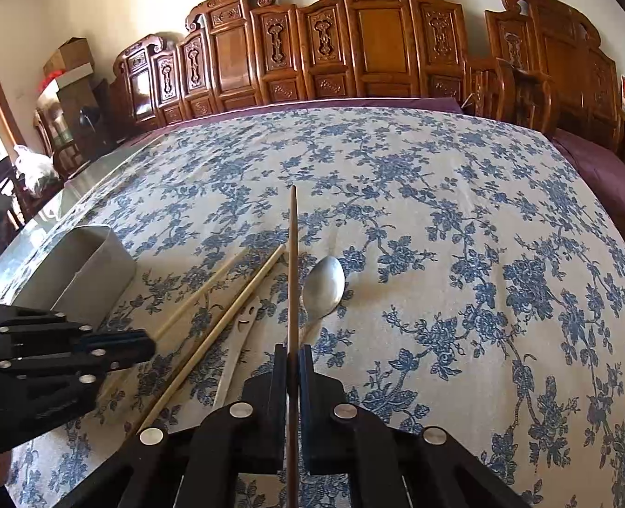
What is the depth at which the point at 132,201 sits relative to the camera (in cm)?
40.1

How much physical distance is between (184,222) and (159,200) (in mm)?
107

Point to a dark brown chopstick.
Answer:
(292, 267)

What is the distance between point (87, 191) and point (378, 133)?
67.4cm

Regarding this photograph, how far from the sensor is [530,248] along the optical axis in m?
0.207

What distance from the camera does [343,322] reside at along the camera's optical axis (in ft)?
0.608

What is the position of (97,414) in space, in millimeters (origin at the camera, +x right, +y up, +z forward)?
(-163, -118, 146)

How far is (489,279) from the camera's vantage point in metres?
0.191

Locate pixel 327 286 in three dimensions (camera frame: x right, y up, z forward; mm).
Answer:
(11, -23, 203)

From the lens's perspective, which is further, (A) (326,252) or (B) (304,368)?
(A) (326,252)

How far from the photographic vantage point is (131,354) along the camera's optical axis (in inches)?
5.82

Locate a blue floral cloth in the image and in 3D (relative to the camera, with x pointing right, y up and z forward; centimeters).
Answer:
(456, 248), at (12.1, 0.7, 22.0)

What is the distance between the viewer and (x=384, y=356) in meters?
0.163

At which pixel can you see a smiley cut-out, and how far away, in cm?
[243,323], 19.5 cm

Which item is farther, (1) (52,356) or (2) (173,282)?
(2) (173,282)

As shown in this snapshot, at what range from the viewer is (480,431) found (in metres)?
0.116

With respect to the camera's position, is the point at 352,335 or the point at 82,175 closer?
the point at 352,335

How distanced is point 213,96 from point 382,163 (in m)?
1.316

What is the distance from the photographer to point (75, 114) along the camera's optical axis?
1.272 metres

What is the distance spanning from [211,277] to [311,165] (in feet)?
0.675
